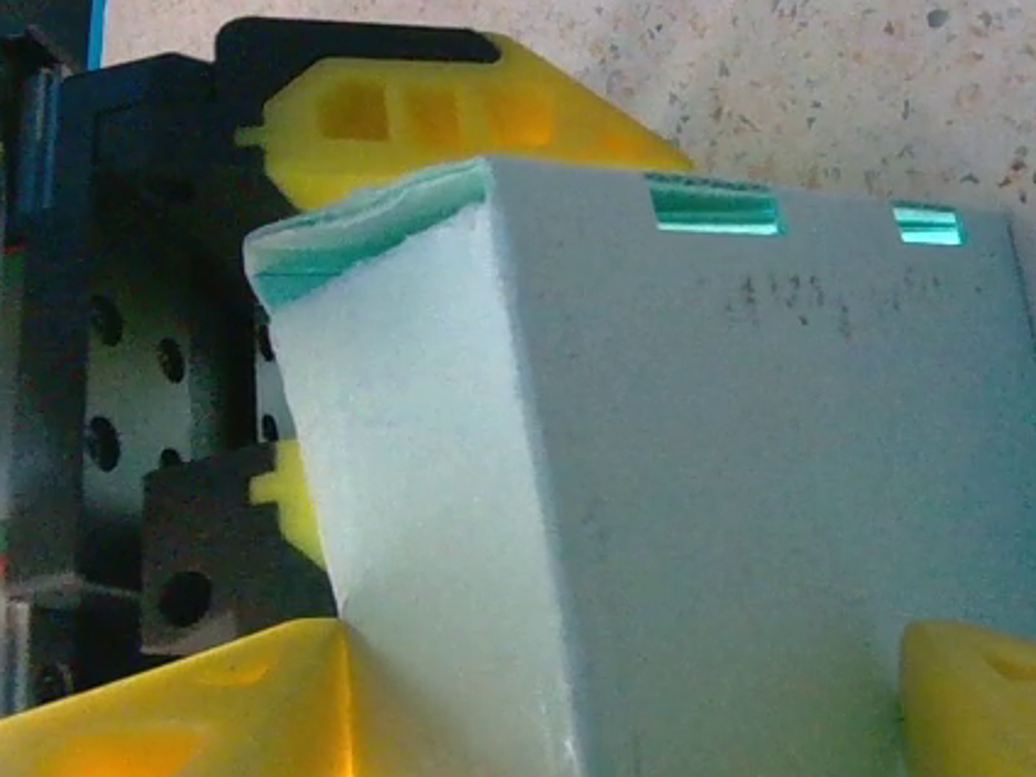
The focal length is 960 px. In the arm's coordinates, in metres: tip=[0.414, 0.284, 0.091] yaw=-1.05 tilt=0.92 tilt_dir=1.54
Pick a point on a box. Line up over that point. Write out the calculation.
Box: pixel (734, 428)
Going straight down, the gripper lands at: (628, 670)
Gap right in the image ~ 0.011 m
Gap up in the image ~ 0.025 m
Image right, in the arm's axes = (cos(yaw), sin(yaw)) = (cos(-1.05), sin(-1.05)) = (0.498, -0.867)
Image up, in the arm's axes = (-sin(yaw), cos(yaw)) = (0.867, 0.498)
Move = gap right * image right + gap up * image up = 0.011 * (0.498, -0.867) + 0.025 * (0.867, 0.498) = (0.027, 0.003) m
Goal = tip + move = (0.414, 0.284) + (0.027, 0.003) = (0.441, 0.287) m
Distance to move = sqrt(0.027**2 + 0.003**2) = 0.027 m
Already lined up (within 0.02 m)? 0.027 >= 0.02, so no
